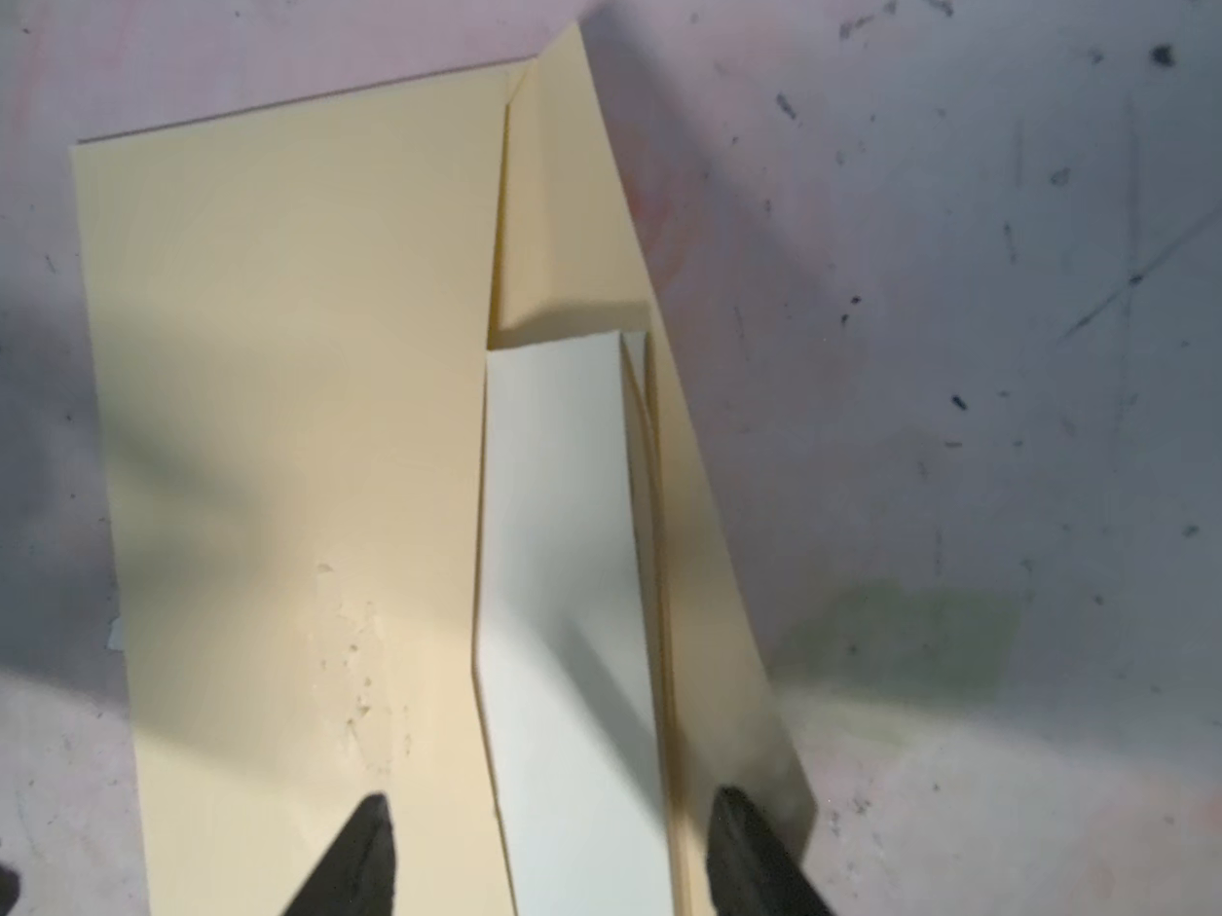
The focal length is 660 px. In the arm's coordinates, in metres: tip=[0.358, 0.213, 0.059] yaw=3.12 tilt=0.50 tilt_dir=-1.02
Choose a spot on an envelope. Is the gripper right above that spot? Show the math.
Envelope: at (322, 246)
Spot straight below the gripper: (577, 738)
Gap right in the picture: about -0.057 m
Gap up in the picture: about 0.089 m
Picture right, in the arm's axes = (cos(yaw), sin(yaw)) = (cos(3.12), sin(3.12)) = (-1.000, 0.022)
Picture up, in the arm's axes = (-sin(yaw), cos(yaw)) = (-0.022, -1.000)
Move = gap right * picture right + gap up * picture up = -0.057 * (-1.000, 0.022) + 0.089 * (-0.022, -1.000) = (0.055, -0.090) m
New position = tip + move = (0.358, 0.213) + (0.055, -0.090) = (0.413, 0.123) m
Distance to move = sqrt(0.055^2 + (-0.090)^2) = 0.105 m
Lined up (within 0.02 m)? 0.105 >= 0.02, so no
